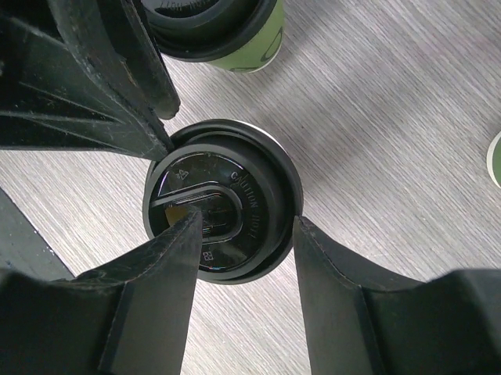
side-to-side offset of the black lid at pixel (186, 23) from fingertips
A rough figure will do.
28 mm to the left
By how much should the gripper move forward to bring its tips level with the cup at pixel (233, 35)? A rough figure will do.
About 72 mm
How far is the black lid at pixel (186, 23) beyond where the jaws currently end, along the gripper axis? A rough figure will do.
About 69 mm
